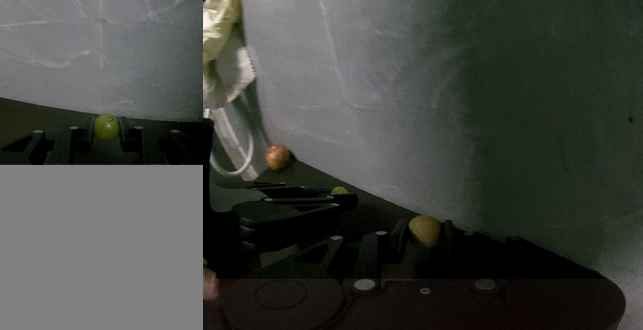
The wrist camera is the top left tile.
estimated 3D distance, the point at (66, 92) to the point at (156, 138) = 15.0 cm
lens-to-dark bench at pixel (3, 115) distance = 23.5 cm
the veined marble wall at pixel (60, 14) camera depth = 14.8 cm
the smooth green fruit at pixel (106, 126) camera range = 14.0 cm
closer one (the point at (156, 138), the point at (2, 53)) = The point at (156, 138)
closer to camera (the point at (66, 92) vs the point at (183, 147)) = The point at (183, 147)
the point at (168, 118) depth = 21.6 cm
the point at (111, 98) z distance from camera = 20.9 cm
